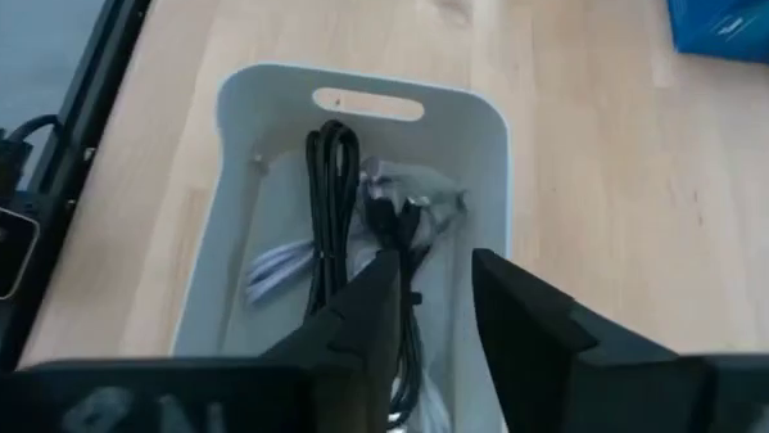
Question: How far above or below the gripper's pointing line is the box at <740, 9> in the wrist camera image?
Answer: Up by 7.9 centimeters.

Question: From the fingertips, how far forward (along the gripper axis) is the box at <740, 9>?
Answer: Roughly 21.9 centimeters.

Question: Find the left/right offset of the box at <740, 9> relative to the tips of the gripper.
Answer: Right by 22.4 centimeters.

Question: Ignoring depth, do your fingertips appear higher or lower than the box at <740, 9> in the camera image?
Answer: Lower.

